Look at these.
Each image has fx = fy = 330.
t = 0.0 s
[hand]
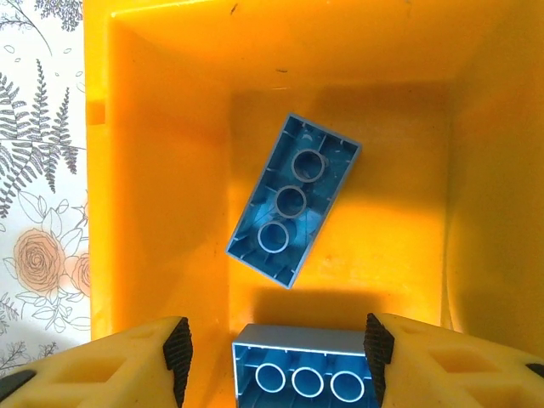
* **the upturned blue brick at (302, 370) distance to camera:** 13.4 cm
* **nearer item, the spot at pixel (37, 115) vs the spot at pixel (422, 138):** the spot at pixel (422, 138)
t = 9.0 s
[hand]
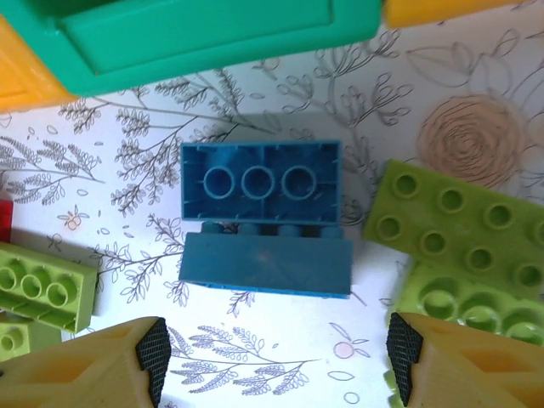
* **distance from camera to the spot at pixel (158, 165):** 16.2 cm
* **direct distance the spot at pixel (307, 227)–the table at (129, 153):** 9.8 cm
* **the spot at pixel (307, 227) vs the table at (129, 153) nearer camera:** the spot at pixel (307, 227)
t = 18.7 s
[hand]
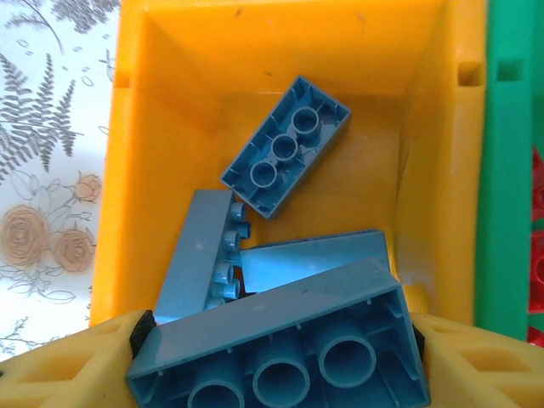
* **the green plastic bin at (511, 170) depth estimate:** 9.0 cm
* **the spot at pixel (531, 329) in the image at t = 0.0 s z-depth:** 7.2 cm
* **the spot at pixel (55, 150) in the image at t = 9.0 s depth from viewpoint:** 17.4 cm
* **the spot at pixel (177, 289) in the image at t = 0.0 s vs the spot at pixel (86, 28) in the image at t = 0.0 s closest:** the spot at pixel (86, 28) in the image at t = 0.0 s
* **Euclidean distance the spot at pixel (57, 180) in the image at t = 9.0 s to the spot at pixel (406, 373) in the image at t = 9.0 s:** 18.4 cm
